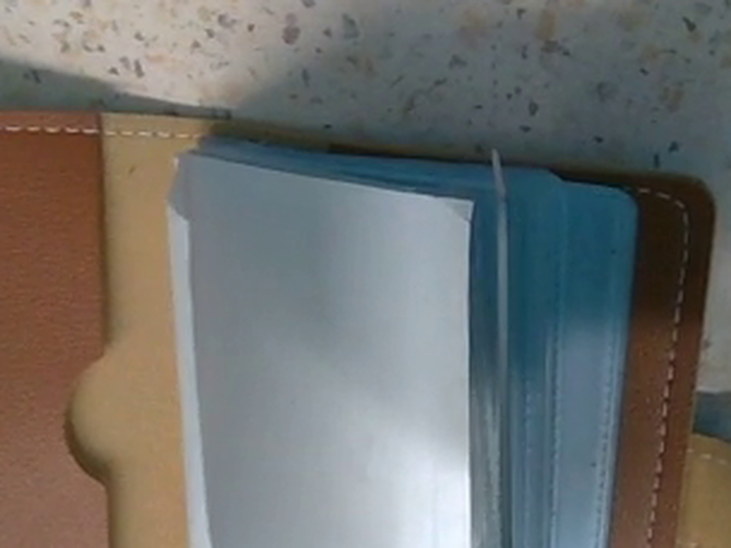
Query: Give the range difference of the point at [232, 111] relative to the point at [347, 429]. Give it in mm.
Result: Approximately 36 millimetres
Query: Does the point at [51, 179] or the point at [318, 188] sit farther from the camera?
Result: The point at [51, 179]
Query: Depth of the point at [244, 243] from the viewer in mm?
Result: Approximately 136 millimetres
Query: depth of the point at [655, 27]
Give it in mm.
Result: Approximately 134 millimetres
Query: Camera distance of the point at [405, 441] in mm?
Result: Approximately 116 millimetres
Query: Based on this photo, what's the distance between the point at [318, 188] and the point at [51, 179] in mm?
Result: Approximately 59 millimetres
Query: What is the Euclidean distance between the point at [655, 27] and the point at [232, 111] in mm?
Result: Approximately 69 millimetres
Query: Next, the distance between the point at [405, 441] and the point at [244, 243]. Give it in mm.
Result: Approximately 39 millimetres
